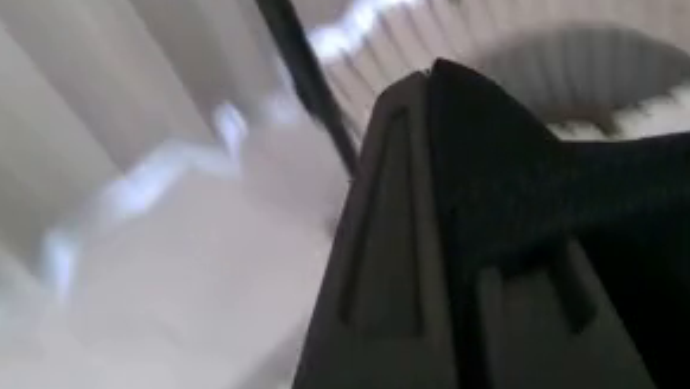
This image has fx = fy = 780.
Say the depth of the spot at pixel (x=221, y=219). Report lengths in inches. roughly 58.8 in
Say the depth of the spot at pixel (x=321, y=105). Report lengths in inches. roughly 36.0 in
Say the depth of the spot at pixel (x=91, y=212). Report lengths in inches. roughly 61.4 in
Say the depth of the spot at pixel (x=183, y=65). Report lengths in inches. roughly 58.0 in
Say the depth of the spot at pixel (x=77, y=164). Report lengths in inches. roughly 58.3 in
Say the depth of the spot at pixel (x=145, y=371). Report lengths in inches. roughly 52.4 in
